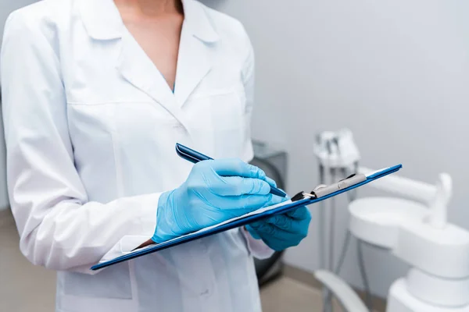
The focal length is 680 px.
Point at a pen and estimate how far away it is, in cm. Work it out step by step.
Pixel: (201, 157)
Edges: (176, 147), (286, 195)
Size in pixels = sqrt((286 - 176)^2 + (195 - 147)^2) = 120 px
Physical size: about 11.7 cm
Depth = focal length * physical size / size in pixels = 680 * 11.7 / 120 = 66.3 cm
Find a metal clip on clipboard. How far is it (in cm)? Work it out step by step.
Pixel: (331, 187)
Edges: (291, 200), (366, 176)
Size in pixels = sqrt((366 - 291)^2 + (200 - 176)^2) = 79 px
Physical size: about 7.1 cm
Depth = focal length * physical size / size in pixels = 680 * 7.1 / 79 = 61.1 cm
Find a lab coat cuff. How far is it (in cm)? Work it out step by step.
Pixel: (138, 228)
Edges: (103, 261), (160, 193)
Size in pixels = sqrt((160 - 103)^2 + (261 - 193)^2) = 89 px
Physical size: about 9.3 cm
Depth = focal length * physical size / size in pixels = 680 * 9.3 / 89 = 71.1 cm
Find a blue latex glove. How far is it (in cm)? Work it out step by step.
Pixel: (211, 196)
Edges: (156, 221), (264, 173)
Size in pixels = sqrt((264 - 156)^2 + (221 - 173)^2) = 118 px
Physical size: about 11.4 cm
Depth = focal length * physical size / size in pixels = 680 * 11.4 / 118 = 65.7 cm
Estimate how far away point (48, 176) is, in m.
0.709
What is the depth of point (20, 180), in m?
0.714
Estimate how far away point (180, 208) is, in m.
0.671
